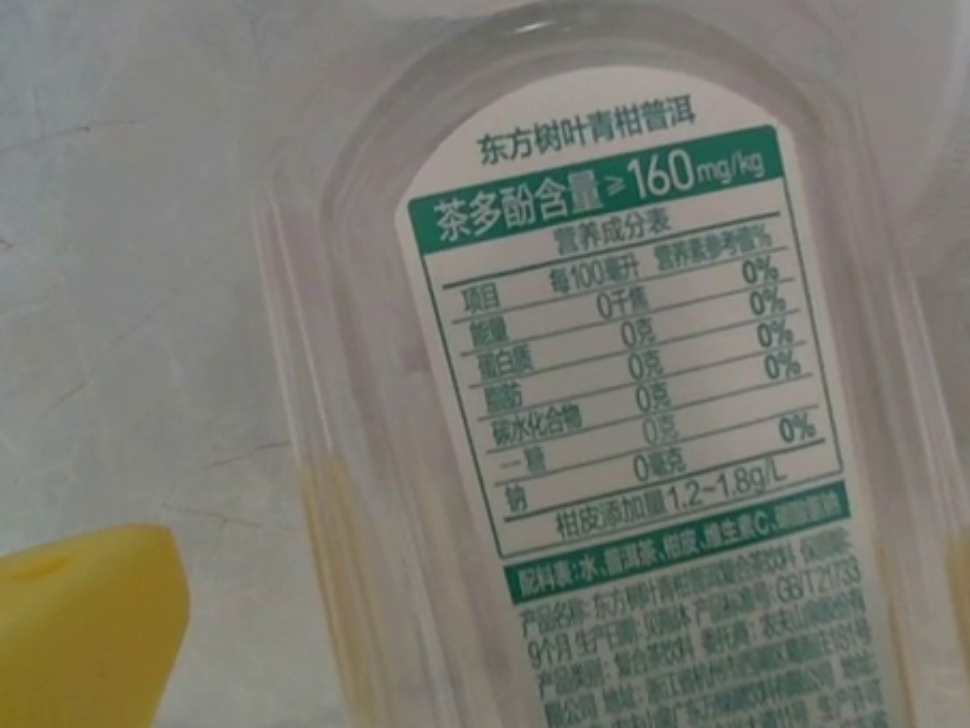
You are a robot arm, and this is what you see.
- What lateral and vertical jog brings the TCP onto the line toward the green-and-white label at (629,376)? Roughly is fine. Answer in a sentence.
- Depth aside, aligning with the green-and-white label at (629,376) needs a move of 0 centimeters to the right and 4 centimeters up.
